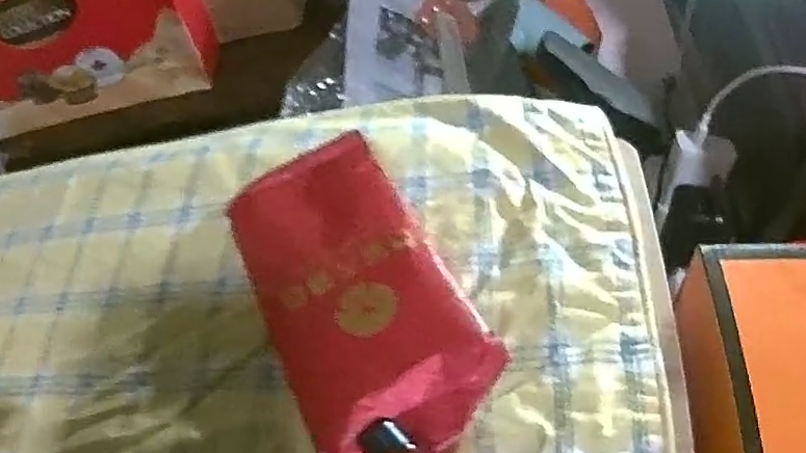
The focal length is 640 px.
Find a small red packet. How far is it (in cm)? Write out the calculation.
Position in the image: (372, 329)
Edges: (277, 349), (448, 273)
Apparent size = √((448 − 277)² + (349 − 273)²) = 187 px
True size ≈ 7.3 cm
Distance from the camera = focal length × true size ÷ apparent size = 640 × 7.3 ÷ 187 = 25.0 cm
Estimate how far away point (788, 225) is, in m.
0.364
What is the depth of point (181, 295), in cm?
28.3
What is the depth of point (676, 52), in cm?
58.0
